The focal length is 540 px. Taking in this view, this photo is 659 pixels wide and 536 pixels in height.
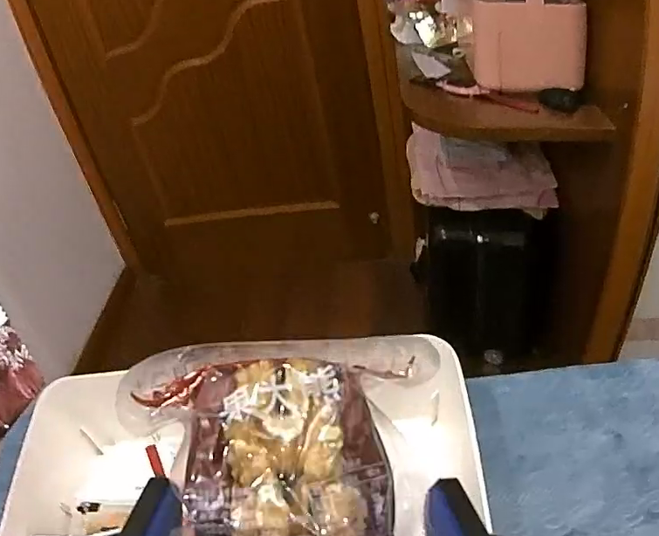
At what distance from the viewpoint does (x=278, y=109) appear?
4.316 feet

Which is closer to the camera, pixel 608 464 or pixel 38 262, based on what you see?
pixel 608 464

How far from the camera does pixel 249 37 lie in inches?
46.97

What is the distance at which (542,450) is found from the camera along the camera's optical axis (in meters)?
0.358

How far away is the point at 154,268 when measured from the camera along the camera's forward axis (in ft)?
5.523

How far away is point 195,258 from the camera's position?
64.71 inches

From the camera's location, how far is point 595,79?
2.260ft

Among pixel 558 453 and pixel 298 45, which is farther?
pixel 298 45

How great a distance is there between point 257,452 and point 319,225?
143.7cm

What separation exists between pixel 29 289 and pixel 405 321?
969 mm

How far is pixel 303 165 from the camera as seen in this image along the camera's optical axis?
1424 millimetres

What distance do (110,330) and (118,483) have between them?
1207mm

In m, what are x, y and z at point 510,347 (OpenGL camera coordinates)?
(0.419, -0.173, -1.175)

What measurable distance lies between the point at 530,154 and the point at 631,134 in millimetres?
420

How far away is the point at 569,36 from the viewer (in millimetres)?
673

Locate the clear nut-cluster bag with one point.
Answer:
(289,477)

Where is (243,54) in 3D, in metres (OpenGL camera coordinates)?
(-0.200, 0.526, -1.221)
